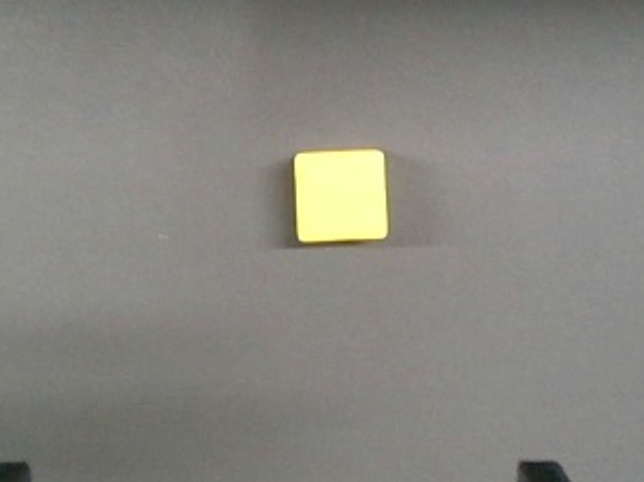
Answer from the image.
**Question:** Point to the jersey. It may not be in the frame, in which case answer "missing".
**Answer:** missing

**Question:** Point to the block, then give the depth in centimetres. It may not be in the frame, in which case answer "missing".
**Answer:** (x=340, y=199), 46.4 centimetres

